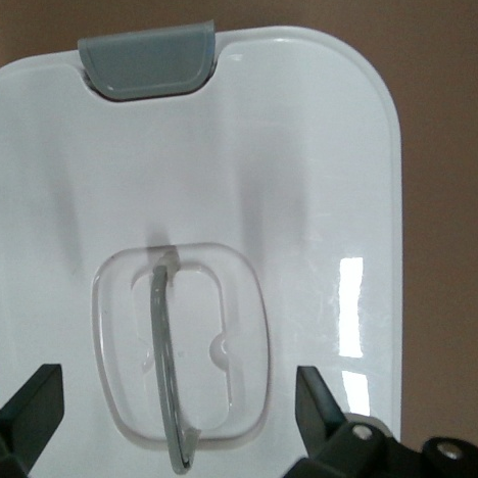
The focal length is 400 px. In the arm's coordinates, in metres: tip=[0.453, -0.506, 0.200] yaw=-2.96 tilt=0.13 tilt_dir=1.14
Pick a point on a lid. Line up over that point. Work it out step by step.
Lid: pixel (245, 191)
Going straight down, the gripper lands at: (192, 333)
Gap right in the image ≈ 0.027 m
Gap up in the image ≈ 0.076 m
Image right, in the arm's axes = (cos(yaw), sin(yaw)) = (cos(-2.96), sin(-2.96)) = (-0.984, -0.181)
Image up, in the arm's axes = (-sin(yaw), cos(yaw)) = (0.181, -0.984)
Move = gap right * image right + gap up * image up = 0.027 * (-0.984, -0.181) + 0.076 * (0.181, -0.984) = (-0.013, -0.080) m
Target = tip + move = (0.453, -0.506) + (-0.013, -0.080) = (0.440, -0.586) m
Distance to move = sqrt((-0.013)^2 + (-0.080)^2) = 0.081 m
Lined up to begin with (within 0.02 m)? 0.081 >= 0.02, so no
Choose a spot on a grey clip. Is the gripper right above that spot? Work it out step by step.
Grey clip: pixel (161, 61)
Going straight down, the gripper lands at: (192, 333)
Gap right in the image ≈ -0.011 m
Gap up in the image ≈ 0.137 m
Image right, in the arm's axes = (cos(yaw), sin(yaw)) = (cos(-2.96), sin(-2.96)) = (-0.984, -0.181)
Image up, in the arm's axes = (-sin(yaw), cos(yaw)) = (0.181, -0.984)
Move = gap right * image right + gap up * image up = -0.011 * (-0.984, -0.181) + 0.137 * (0.181, -0.984) = (0.036, -0.133) m
Target = tip + move = (0.453, -0.506) + (0.036, -0.133) = (0.489, -0.639) m
Distance to move = sqrt(0.036^2 + (-0.133)^2) = 0.138 m
Lined up (within 0.02 m)? 0.138 >= 0.02, so no
